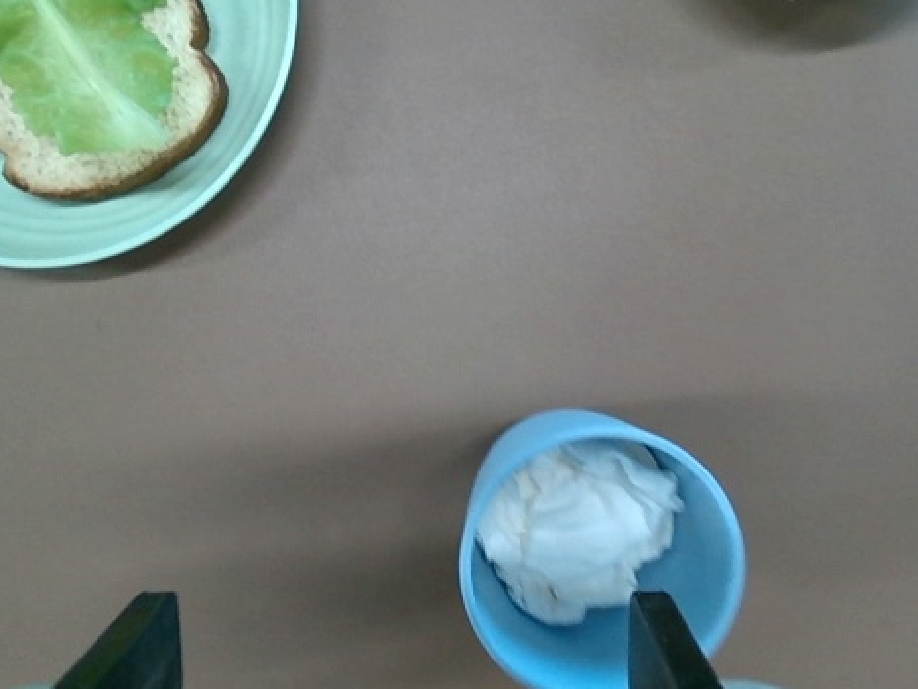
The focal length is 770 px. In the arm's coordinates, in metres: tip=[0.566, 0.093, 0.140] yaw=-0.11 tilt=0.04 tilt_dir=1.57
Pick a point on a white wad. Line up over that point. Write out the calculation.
White wad: at (580, 528)
Where the gripper would land: (432, 454)
Gap right in the picture: about 0.051 m
Gap up in the picture: about -0.013 m
Picture right, in the arm's axes = (cos(yaw), sin(yaw)) = (cos(-0.11), sin(-0.11)) = (0.994, -0.110)
Picture up, in the arm's axes = (-sin(yaw), cos(yaw)) = (0.110, 0.994)
Move = gap right * picture right + gap up * picture up = 0.051 * (0.994, -0.110) + (-0.013) * (0.110, 0.994) = (0.049, -0.019) m
New position = tip + move = (0.566, 0.093) + (0.049, -0.019) = (0.615, 0.074) m
Length of the move = sqrt(0.049^2 + (-0.019)^2) = 0.053 m
Already lined up (within 0.02 m)? 0.053 >= 0.02, so no
